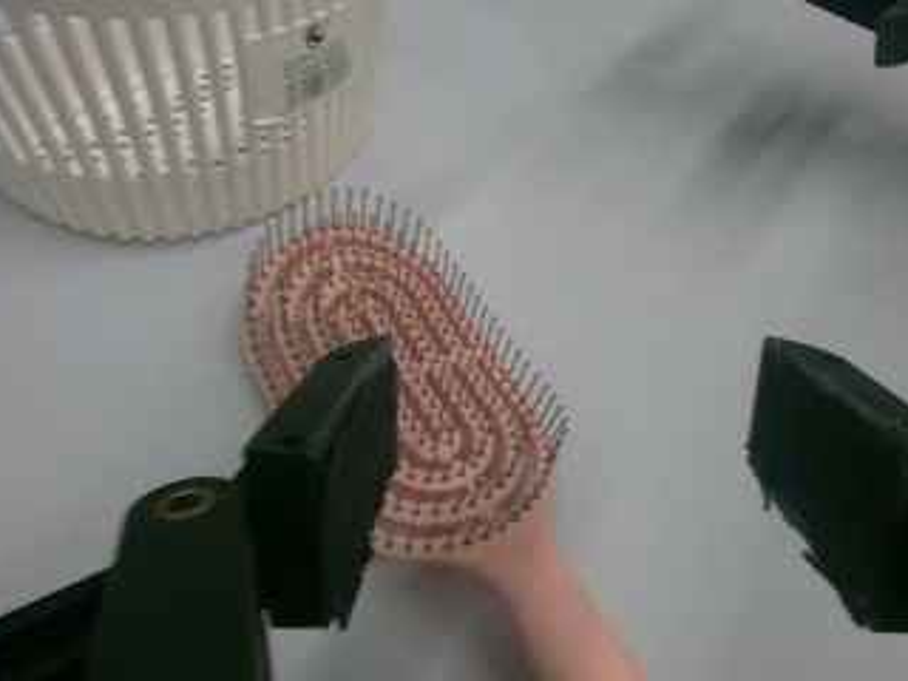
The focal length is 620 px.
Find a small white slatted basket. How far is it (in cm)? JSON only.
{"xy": [151, 117], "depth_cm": 18.0}
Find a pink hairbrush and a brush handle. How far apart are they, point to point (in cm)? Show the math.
Pink hairbrush: pixel (353, 279), depth ~ 20.7 cm
Brush handle: pixel (574, 645), depth ~ 14.3 cm
Offset in the image plane ~ 11.5 cm
Depth offset = 20.7 - 14.3 = 6.4 cm
Total distance = sqrt(offset in the image plane**2 + depth offset**2) = sqrt(11.5**2 + 6.4**2) = 13.2 cm
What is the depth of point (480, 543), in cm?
15.9
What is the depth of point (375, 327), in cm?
19.8
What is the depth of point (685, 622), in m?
0.17
